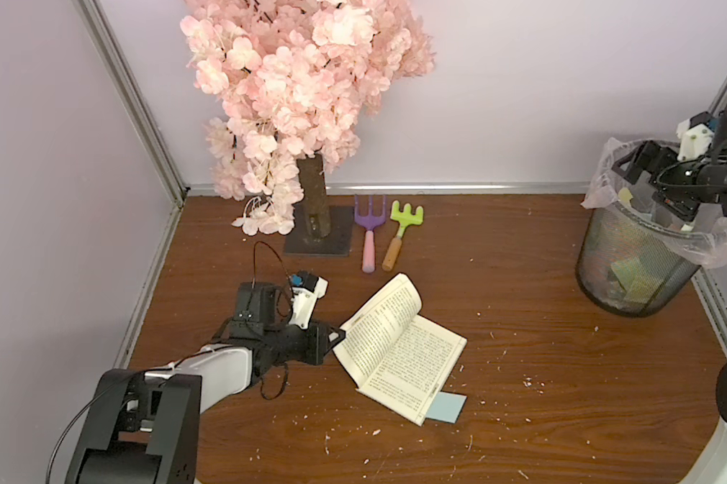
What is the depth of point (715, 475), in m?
0.58
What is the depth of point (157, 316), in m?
1.04
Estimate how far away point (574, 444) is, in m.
0.86
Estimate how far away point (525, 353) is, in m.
0.96
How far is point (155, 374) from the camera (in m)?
0.52
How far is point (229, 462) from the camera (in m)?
0.85
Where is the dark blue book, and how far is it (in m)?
(397, 359), 0.949 m
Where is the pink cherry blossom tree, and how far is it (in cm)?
(290, 43), 68.8 cm
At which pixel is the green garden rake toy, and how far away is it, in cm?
(404, 217), 118.2 cm
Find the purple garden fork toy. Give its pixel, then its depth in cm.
(369, 222), 117.6 cm
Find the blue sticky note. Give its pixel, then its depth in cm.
(450, 406), 88.8 cm
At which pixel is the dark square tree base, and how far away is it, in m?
(337, 241), 1.146 m
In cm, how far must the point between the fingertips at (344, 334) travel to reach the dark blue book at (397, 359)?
10.9
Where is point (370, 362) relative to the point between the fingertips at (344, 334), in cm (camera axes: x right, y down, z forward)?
4.7, 4.5, -2.2
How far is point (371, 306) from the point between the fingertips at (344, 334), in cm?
7.0
